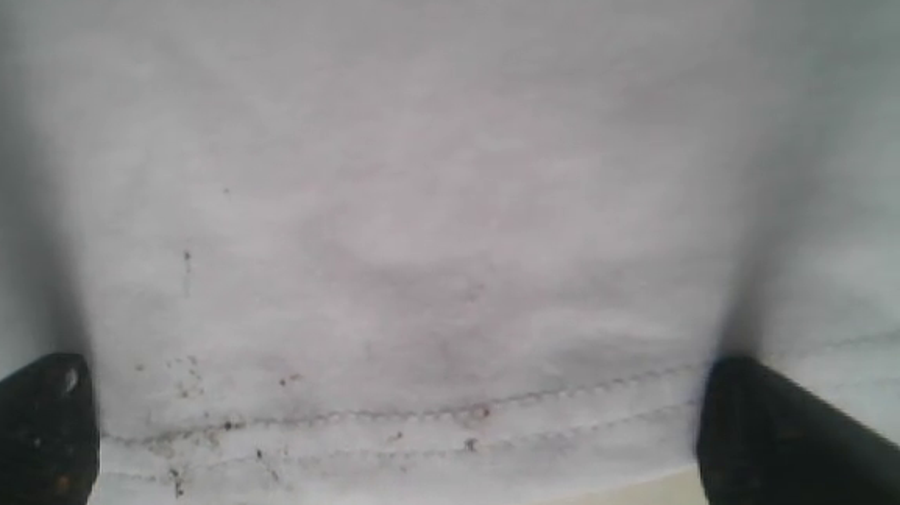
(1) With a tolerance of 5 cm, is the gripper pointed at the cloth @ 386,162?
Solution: Yes.
